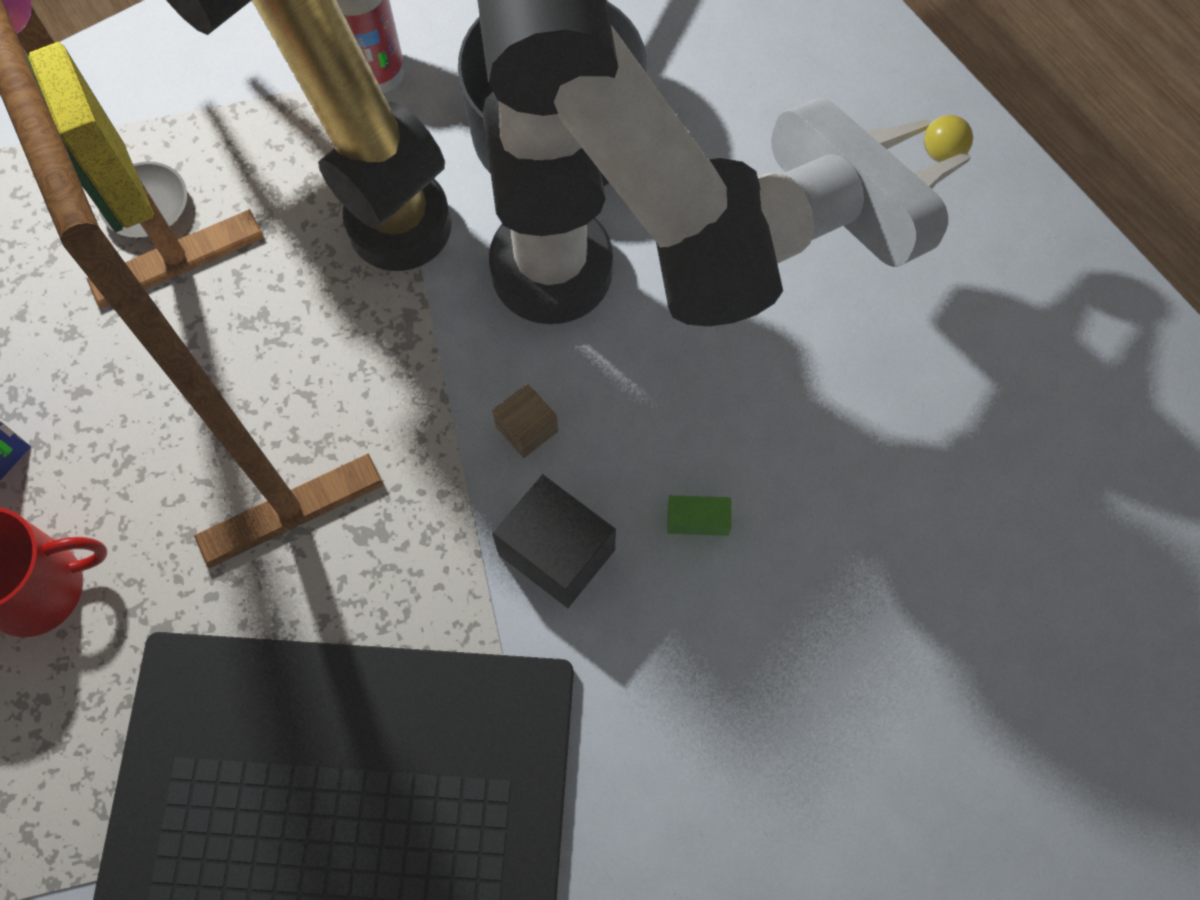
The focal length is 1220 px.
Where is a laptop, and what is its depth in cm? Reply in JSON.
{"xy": [338, 774], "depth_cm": 94.7}
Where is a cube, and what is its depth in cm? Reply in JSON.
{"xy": [525, 420], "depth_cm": 102.7}
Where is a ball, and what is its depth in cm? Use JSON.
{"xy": [948, 137], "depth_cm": 99.5}
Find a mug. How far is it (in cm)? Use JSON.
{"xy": [44, 578], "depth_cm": 94.7}
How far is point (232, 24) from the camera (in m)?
1.23
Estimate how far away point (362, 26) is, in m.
1.10
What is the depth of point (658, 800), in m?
0.95
